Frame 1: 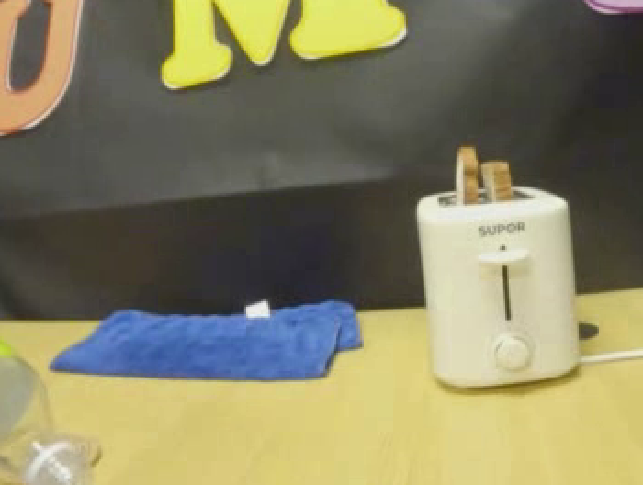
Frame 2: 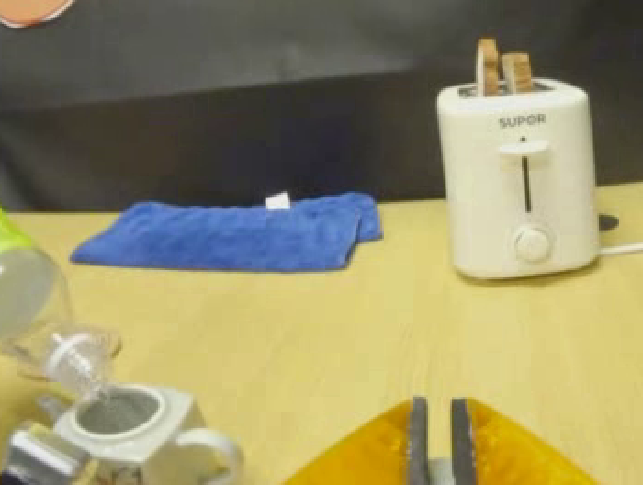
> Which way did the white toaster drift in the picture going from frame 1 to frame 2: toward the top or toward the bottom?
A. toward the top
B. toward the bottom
A. toward the top
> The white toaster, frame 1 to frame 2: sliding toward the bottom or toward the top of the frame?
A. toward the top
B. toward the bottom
A. toward the top
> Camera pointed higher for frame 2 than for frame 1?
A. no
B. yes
A. no
